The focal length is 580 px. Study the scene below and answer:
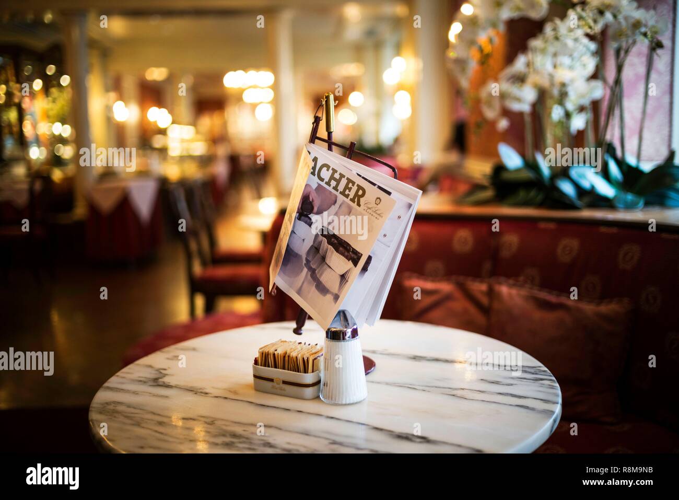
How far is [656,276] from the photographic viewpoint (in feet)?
5.84

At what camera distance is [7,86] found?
293 inches

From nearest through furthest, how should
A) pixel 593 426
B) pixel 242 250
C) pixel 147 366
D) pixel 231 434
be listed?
pixel 231 434 → pixel 147 366 → pixel 593 426 → pixel 242 250

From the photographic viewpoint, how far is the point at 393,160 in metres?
7.80

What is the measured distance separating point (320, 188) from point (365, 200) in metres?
0.12

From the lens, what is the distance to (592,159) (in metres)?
2.43

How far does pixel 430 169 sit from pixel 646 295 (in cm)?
435

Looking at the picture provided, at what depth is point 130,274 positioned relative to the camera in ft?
20.1

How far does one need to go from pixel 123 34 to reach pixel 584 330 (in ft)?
40.1

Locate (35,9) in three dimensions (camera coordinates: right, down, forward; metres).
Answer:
(-4.07, -3.23, 7.80)

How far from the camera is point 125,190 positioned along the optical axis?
20.5ft

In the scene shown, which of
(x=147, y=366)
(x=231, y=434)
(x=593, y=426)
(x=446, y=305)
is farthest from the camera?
(x=446, y=305)

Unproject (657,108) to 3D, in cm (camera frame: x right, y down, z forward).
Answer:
(151, -67, 276)

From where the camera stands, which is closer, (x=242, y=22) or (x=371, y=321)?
(x=371, y=321)

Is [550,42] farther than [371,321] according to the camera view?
Yes

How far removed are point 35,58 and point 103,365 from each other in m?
6.86

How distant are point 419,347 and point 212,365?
51 cm

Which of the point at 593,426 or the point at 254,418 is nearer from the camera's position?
the point at 254,418

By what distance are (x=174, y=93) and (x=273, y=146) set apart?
10.1m

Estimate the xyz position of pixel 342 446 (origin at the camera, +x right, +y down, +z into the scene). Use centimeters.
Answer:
(1, 33, 97)

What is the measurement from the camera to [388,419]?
1.07 metres

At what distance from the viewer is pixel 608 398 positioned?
175 cm

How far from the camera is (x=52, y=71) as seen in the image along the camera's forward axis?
29.0 ft
